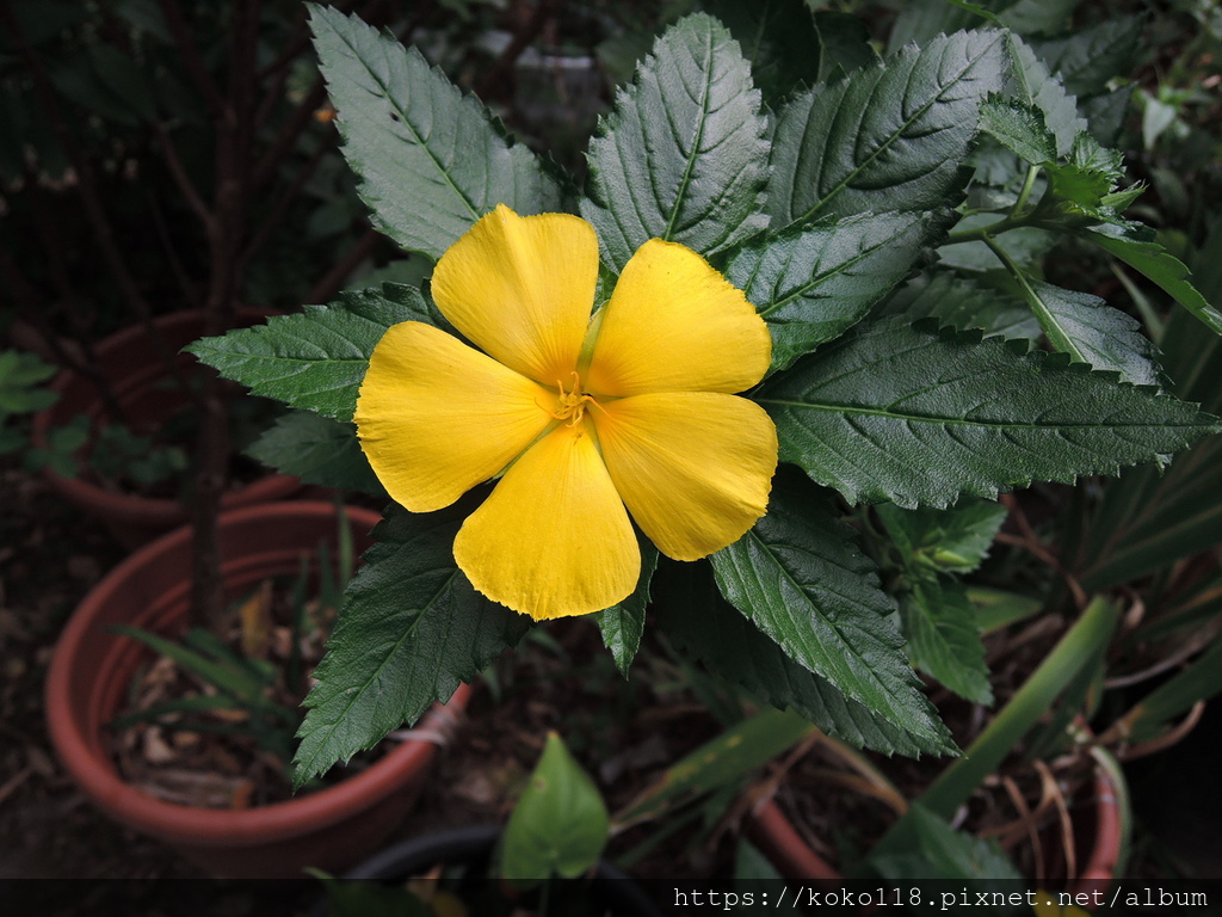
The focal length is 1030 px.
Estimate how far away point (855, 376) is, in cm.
14.6
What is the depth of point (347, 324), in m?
0.147
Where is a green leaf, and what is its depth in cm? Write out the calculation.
Location: (771, 666)
Opposite edges: (654, 580), (955, 752)
Apparent size = √((955 − 654)² + (752 − 580)²) = 347 px
True size ≈ 5.2 cm
Depth = focal length × true size / apparent size = 1030 × 5.2 / 347 = 15.4 cm
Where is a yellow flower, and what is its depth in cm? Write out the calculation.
Location: (572, 410)
Opposite edges: (370, 369), (773, 454)
Apparent size = √((773 − 370)² + (454 − 369)²) = 412 px
True size ≈ 5.6 cm
Depth = focal length × true size / apparent size = 1030 × 5.6 / 412 = 14.0 cm
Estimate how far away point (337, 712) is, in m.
0.139
